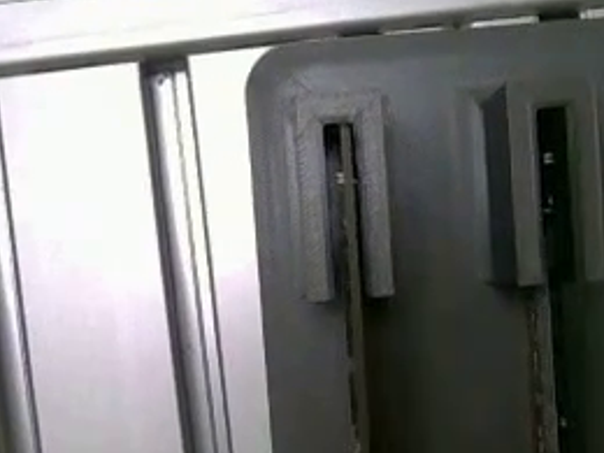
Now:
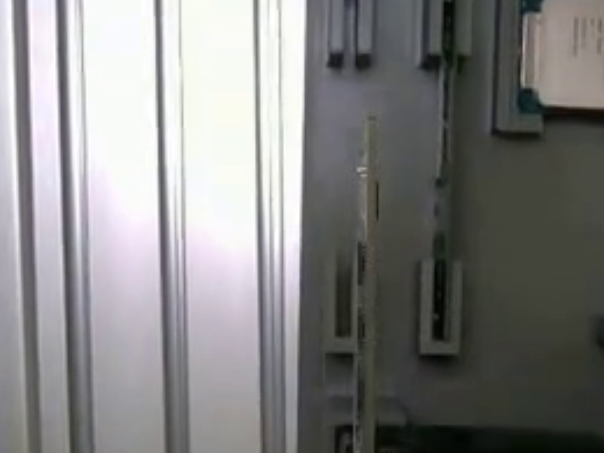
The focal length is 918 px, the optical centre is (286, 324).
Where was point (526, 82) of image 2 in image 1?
out of view
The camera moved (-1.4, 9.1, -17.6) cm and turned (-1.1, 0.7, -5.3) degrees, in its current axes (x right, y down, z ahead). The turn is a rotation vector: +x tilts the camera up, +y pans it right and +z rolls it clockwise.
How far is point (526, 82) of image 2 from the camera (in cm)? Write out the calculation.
Same point in image 1: out of view, so can't triangulate
Depth ≈ 34.0 cm
